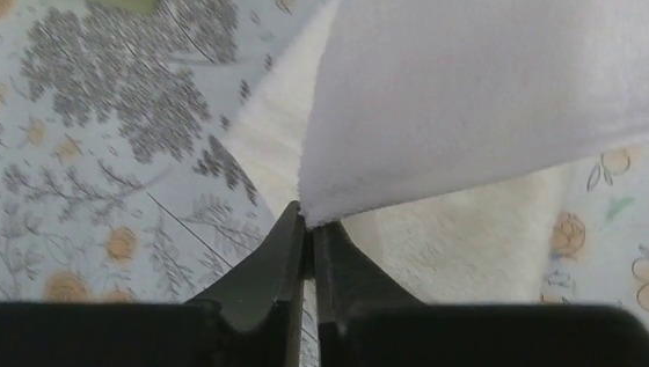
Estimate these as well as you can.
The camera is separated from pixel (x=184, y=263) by 26.2 centimetres.
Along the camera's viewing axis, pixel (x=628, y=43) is 17.3 centimetres out.
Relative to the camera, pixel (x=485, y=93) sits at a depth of 18.5 centimetres.
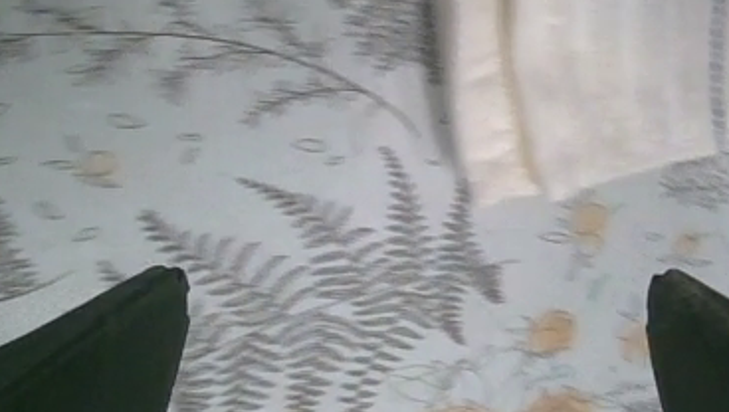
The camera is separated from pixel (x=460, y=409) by 30.3 centimetres.
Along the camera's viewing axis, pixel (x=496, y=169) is 26.1 centimetres out.
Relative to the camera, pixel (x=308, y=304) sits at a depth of 27.3 centimetres.
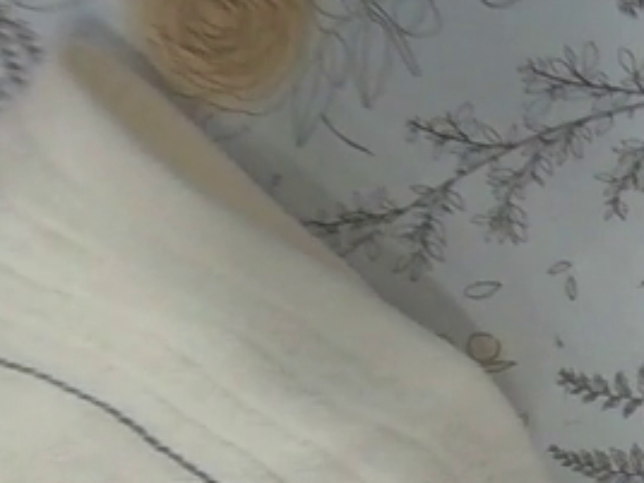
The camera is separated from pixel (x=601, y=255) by 22.7 centimetres.
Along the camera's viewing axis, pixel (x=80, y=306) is 23.9 centimetres out.
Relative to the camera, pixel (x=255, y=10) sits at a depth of 22.8 centimetres.
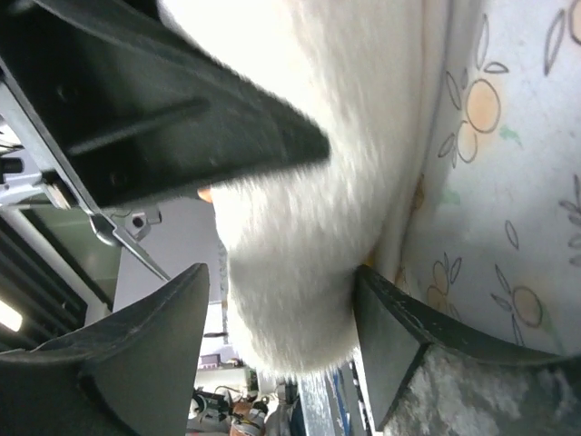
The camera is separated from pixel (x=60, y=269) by 416.5 centimetres.
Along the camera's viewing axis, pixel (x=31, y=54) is 10.8 centimetres out.
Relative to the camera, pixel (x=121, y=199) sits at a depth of 12.8 centimetres.
